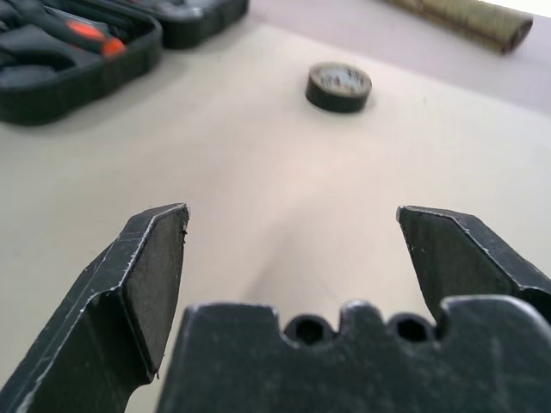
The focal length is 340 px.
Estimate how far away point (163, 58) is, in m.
0.283
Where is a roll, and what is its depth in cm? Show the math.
Position in the image: (339, 85)
Edges: (308, 82), (369, 93)
Size in the image = √((369 − 308)² + (93 − 82)²) = 62 px
Real size ≈ 4.9 cm
Distance = focal length × real size / size in the image = 340 × 4.9 / 62 = 26.9 cm
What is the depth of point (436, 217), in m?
0.083
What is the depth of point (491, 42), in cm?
39.1
